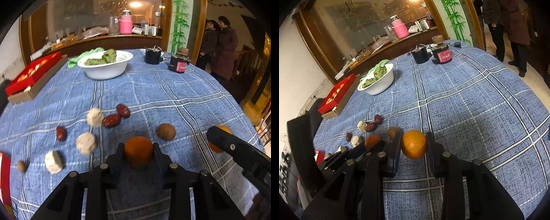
The point at (106, 45) further away than the orange at (137, 150)? True or false?
true

What's the camera depth reading for the point at (65, 77), in millimetres? Number only.
268

Between the point at (65, 77) and the orange at (137, 150), how far is it, in millimetres? Number only.
334

The point at (106, 45) is how far from the point at (117, 86), in millimetres? Number only.
534

Give me the direct distance from the point at (138, 111) to the point at (61, 86). [millimetres] Number only.
238

